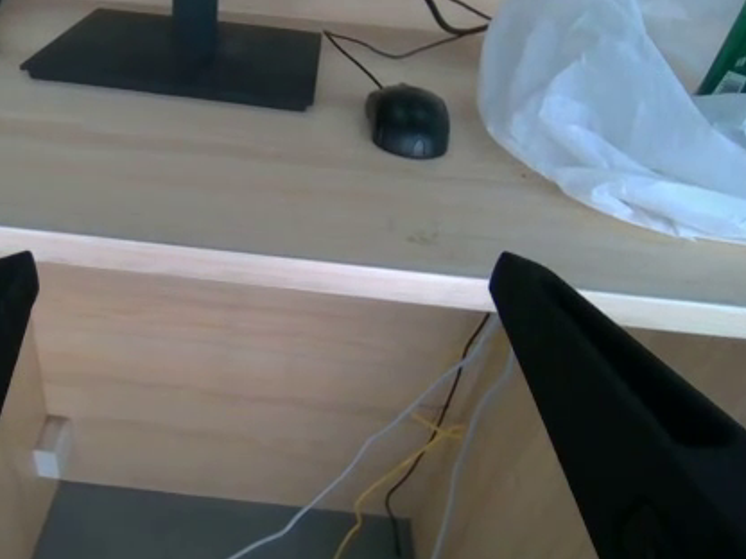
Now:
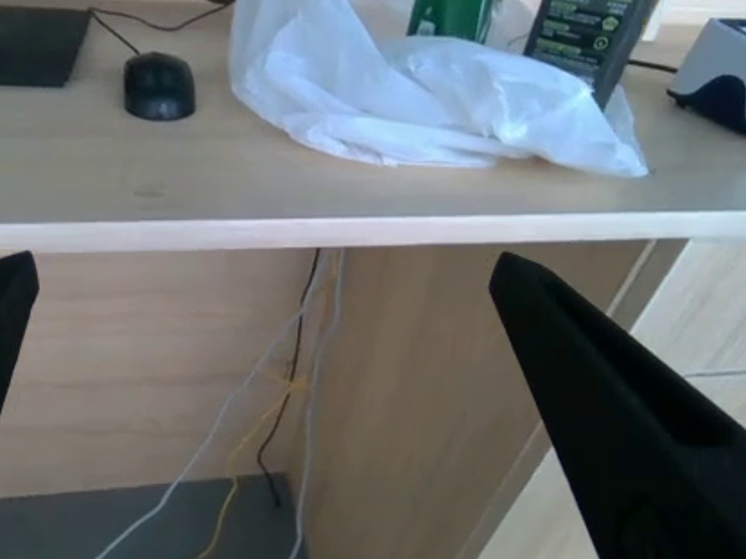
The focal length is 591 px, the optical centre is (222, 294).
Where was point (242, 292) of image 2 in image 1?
[406, 329]
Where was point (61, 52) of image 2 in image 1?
[305, 77]
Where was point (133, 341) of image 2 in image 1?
[283, 360]
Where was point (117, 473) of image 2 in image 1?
[239, 487]
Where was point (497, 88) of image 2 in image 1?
out of view
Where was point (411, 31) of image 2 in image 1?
[710, 83]
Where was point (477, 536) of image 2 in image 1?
out of view
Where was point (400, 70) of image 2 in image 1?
[727, 133]
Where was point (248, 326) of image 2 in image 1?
[404, 364]
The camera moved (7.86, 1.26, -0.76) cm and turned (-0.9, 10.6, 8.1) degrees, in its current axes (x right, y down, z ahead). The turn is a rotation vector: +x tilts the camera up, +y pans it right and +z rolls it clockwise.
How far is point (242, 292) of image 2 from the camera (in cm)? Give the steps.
Match in image 1: (406, 329)
Lens distortion: small
Without the rotation = (406, 329) rotated by (0.9, -10.6, -8.1) degrees = (294, 301)
Disparity in x = 294 − 242 = 52 px
Pixels from centre = 294 − 222 = 72 px
Depth = (focal length × move right − pixels from centre × move ahead) / disparity = (591 × 7.86 − 72 × (-0.76)) / 52 = (4645.26 − (-54.72)) / 52 = 4699.98 / 52 = 90.4 cm
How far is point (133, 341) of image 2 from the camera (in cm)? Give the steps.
Match in image 1: (283, 360)
Lens distortion: small
Without the rotation = (283, 360) rotated by (0.9, -10.6, -8.1) degrees = (182, 349)
Disparity in x = 182 − 133 = 49 px
Pixels from centre = 182 − 222 = -40 px
Depth = (focal length × move right − pixels from centre × move ahead) / disparity = (591 × 7.86 − (-40) × (-0.76)) / 49 = (4645.26 − 30.4) / 49 = 4614.86 / 49 = 94.2 cm
